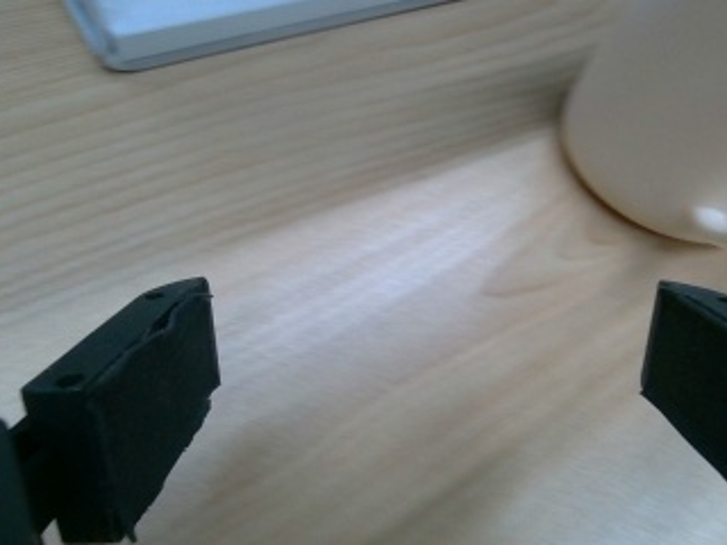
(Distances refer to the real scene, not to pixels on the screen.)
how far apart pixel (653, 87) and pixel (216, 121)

approximately 13.9 centimetres

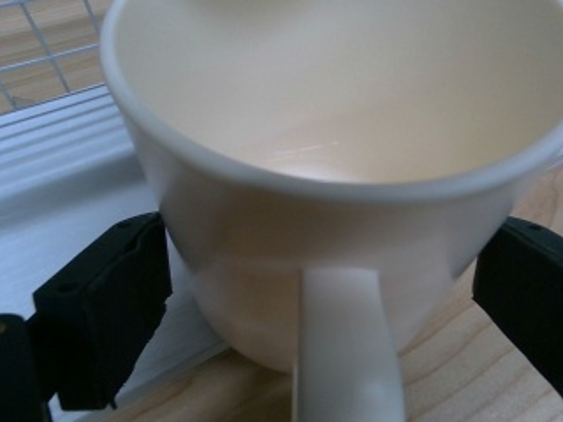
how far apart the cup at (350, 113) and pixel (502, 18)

approximately 5.8 centimetres

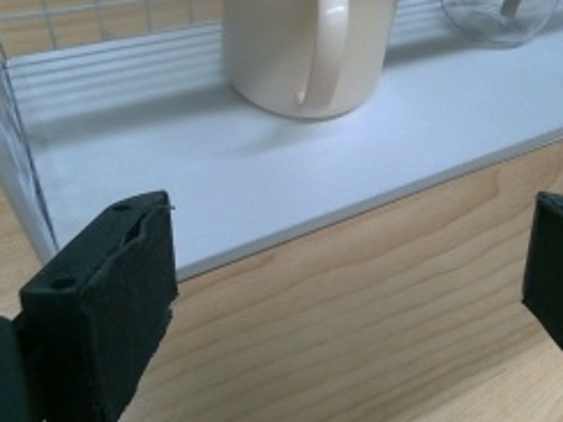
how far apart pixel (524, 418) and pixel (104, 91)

approximately 23.5 centimetres

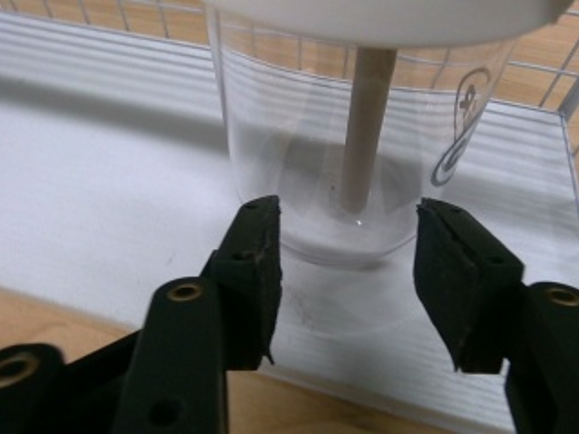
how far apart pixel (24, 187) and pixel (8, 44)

approximately 11.2 centimetres

